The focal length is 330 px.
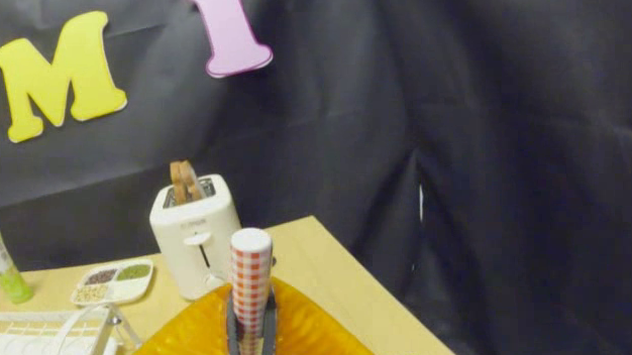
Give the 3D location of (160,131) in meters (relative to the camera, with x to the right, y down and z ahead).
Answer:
(-0.361, -0.122, 0.692)

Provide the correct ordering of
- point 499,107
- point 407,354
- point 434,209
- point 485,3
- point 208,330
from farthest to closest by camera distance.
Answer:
point 434,209 → point 499,107 → point 485,3 → point 407,354 → point 208,330

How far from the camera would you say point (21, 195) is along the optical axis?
0.565 meters

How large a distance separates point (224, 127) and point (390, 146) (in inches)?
17.68

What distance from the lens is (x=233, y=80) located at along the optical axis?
740 millimetres

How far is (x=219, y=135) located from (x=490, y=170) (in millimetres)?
630

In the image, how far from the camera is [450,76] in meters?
0.649

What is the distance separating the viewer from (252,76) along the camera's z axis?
29.82 inches

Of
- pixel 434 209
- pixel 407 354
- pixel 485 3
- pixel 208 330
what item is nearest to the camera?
pixel 208 330

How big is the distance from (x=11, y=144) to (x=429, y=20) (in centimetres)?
107.3

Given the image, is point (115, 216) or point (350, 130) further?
point (350, 130)

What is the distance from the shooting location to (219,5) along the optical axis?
2.272 feet

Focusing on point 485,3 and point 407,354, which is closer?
point 407,354

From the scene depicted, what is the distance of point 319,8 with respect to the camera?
0.784 metres

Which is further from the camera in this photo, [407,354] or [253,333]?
[407,354]

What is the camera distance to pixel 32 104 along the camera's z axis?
0.551 meters

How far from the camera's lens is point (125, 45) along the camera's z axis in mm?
625

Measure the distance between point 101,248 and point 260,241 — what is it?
2.575 feet

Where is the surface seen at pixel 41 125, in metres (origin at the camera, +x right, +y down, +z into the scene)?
(-0.652, -0.137, 0.569)

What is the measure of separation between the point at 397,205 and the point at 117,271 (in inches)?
29.51

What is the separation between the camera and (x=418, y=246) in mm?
982

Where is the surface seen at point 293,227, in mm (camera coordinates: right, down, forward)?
(-46, 122, 685)

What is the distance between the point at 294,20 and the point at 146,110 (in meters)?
0.473
